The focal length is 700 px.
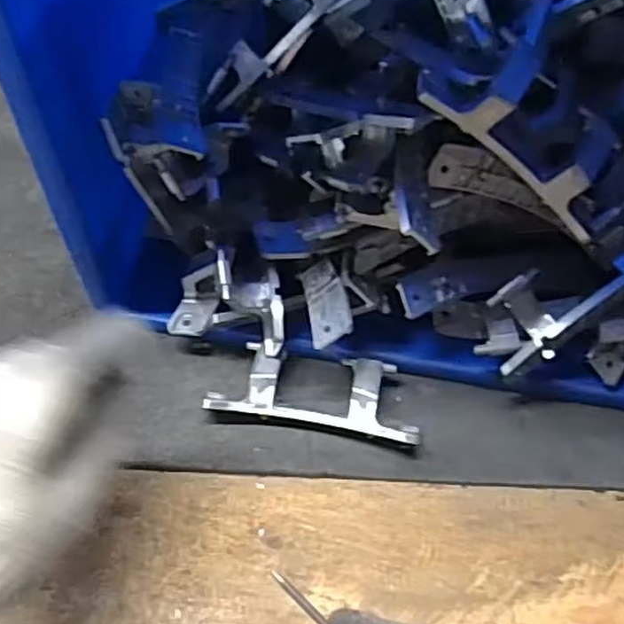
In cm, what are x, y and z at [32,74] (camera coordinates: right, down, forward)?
(-15.3, -12.9, 37.3)

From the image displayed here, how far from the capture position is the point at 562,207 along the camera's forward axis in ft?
1.49

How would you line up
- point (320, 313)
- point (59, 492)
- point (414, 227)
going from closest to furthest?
point (59, 492) → point (414, 227) → point (320, 313)

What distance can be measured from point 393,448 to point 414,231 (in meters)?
0.16

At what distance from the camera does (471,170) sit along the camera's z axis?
46.9 centimetres

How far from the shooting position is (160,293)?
61.8 centimetres

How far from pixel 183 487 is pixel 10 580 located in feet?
0.59

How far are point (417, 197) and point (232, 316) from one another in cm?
16.3

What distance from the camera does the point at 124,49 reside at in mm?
484

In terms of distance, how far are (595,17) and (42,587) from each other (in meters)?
0.51

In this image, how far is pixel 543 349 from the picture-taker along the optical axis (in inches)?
19.11

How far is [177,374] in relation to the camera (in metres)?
0.53

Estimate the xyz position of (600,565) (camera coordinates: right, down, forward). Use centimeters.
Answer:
(18.3, 16.4, 46.1)

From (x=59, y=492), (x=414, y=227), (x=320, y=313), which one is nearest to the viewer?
(x=59, y=492)

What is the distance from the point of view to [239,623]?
43.1 cm

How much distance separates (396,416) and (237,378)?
12.3cm

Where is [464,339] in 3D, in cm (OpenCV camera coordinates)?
(11.1, 2.2, 53.3)

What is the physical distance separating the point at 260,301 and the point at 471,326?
6.28 inches

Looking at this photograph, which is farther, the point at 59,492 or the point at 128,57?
the point at 128,57

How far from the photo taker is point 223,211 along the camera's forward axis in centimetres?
51.6

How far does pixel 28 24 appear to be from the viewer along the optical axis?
0.36 metres

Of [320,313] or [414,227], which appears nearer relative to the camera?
[414,227]
